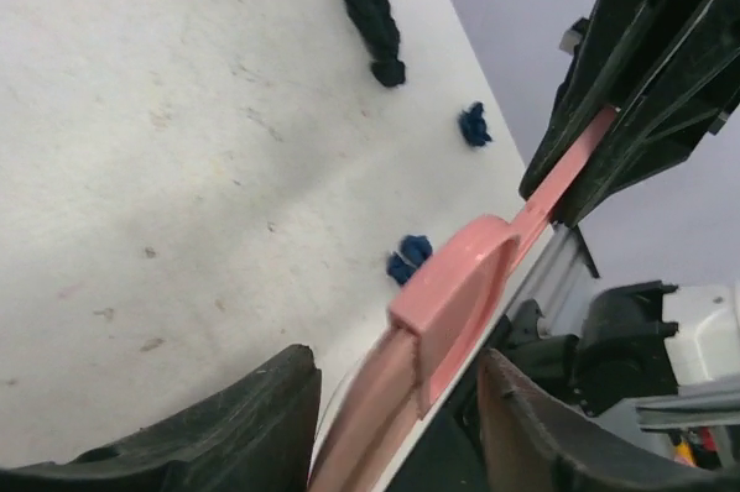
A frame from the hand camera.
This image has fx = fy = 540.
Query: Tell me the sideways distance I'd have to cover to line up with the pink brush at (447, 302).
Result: Right 0.5 in
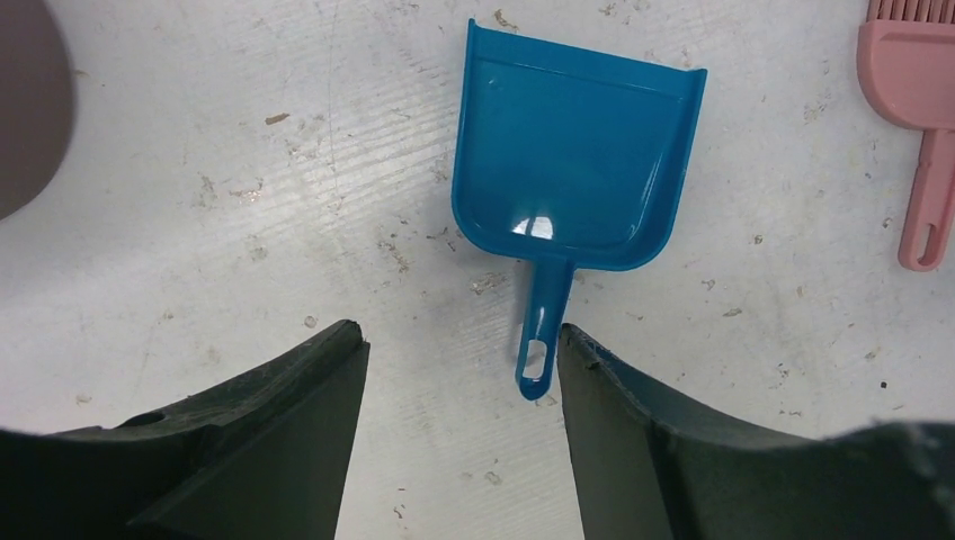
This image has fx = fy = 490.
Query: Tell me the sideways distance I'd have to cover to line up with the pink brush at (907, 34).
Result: Right 9.2 in
